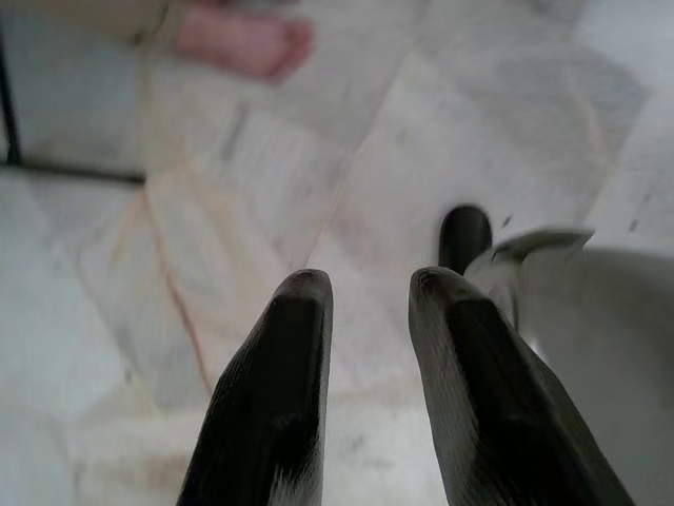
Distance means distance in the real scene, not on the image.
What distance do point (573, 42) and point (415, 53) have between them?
216 mm

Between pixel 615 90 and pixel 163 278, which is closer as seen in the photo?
pixel 615 90

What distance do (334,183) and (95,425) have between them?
0.61m

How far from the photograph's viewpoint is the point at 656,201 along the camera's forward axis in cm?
57.3

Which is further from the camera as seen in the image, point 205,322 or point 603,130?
point 205,322

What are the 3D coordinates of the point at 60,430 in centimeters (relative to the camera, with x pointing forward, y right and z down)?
(77.5, -51.6, 34.1)

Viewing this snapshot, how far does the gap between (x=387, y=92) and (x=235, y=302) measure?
0.40m

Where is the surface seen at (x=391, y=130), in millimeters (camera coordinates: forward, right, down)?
(628, 76, -172)

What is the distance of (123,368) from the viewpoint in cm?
72.2

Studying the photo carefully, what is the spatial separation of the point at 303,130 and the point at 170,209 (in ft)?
0.85

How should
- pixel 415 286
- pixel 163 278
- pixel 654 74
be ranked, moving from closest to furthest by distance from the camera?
pixel 415 286 < pixel 654 74 < pixel 163 278

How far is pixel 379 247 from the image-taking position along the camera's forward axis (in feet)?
2.08

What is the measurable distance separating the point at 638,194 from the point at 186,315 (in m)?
0.69

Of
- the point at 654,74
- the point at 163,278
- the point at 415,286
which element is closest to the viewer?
the point at 415,286

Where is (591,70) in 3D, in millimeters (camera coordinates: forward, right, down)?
(582, 347, -243)

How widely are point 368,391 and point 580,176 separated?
0.43 m

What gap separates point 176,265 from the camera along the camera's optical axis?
2.276 ft

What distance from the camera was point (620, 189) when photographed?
0.58 meters

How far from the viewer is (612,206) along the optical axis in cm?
58.0

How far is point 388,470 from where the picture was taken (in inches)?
25.00

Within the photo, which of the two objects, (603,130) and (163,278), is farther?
(163,278)

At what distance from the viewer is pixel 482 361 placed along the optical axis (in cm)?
6.3

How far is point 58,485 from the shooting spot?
783mm
